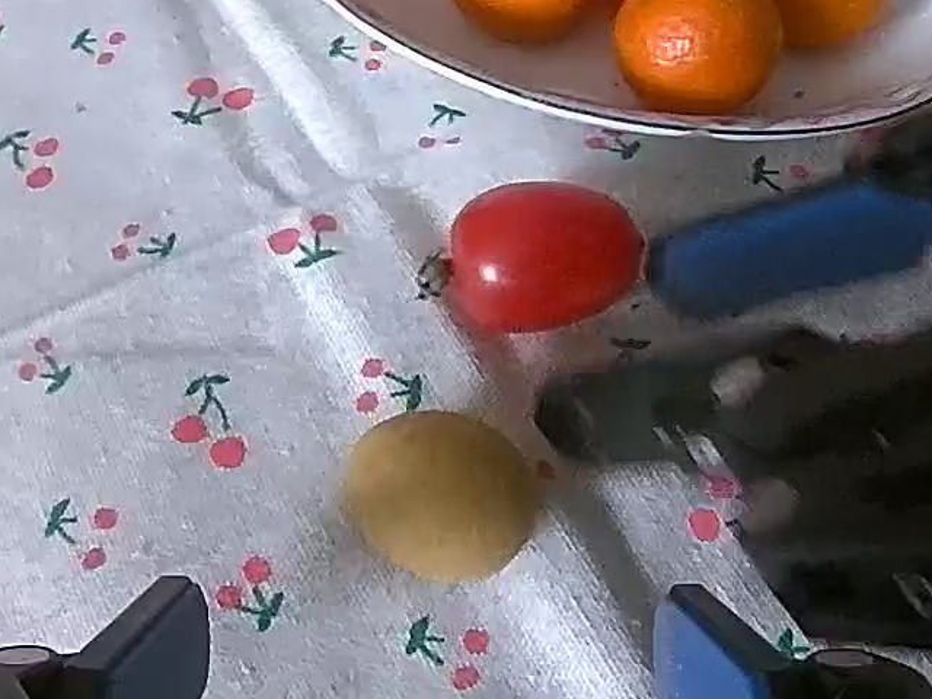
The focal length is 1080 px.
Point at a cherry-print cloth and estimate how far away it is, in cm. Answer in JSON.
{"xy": [0, 281], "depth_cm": 21.2}
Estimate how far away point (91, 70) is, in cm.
24.0
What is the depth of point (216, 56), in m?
0.241
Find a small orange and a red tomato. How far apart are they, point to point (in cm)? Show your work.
Small orange: at (696, 38), depth ≈ 19.2 cm
Red tomato: at (542, 255), depth ≈ 18.7 cm
Difference across the image ≈ 5.2 cm
Depth difference = 19.2 - 18.7 = 0.5 cm
Straight-line distance = √(difference across the image² + depth difference²) = √(5.2² + 0.5²) = 5.2 cm
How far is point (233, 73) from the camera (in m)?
0.239
